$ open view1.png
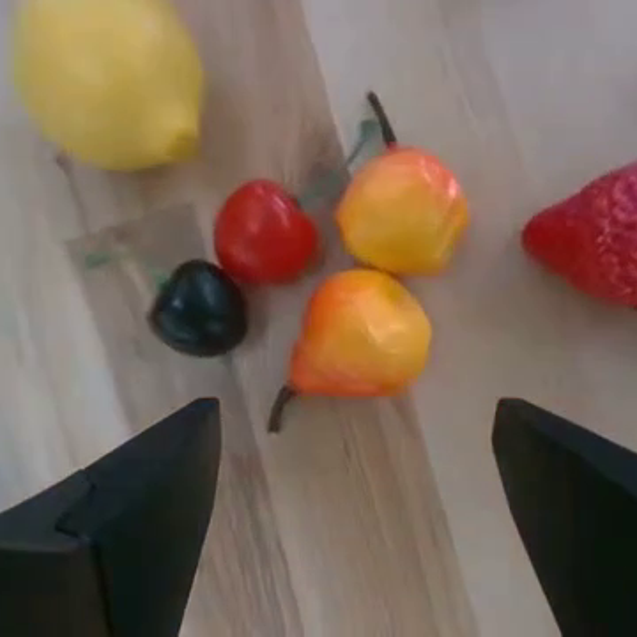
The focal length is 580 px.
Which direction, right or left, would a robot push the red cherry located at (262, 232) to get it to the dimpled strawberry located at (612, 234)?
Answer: Right.
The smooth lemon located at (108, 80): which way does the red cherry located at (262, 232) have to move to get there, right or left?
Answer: Left.
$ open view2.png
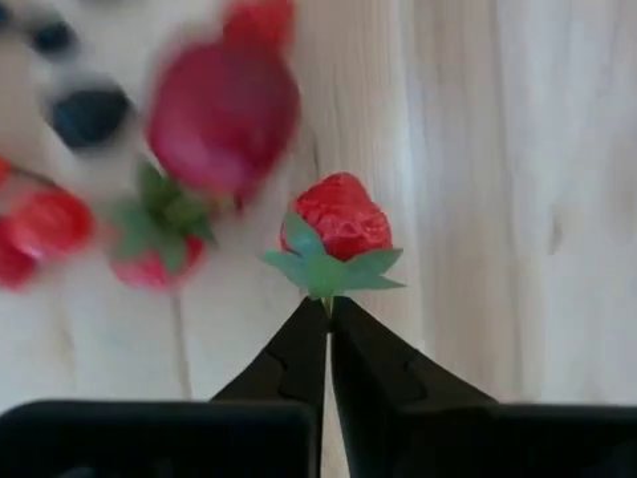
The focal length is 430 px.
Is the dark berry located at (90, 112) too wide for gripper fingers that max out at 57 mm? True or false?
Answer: False.
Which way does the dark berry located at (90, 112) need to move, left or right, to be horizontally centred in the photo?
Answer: Right.
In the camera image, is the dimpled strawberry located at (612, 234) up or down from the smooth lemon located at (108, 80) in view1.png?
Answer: Down.
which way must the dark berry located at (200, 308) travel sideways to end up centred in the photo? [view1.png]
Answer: Right.
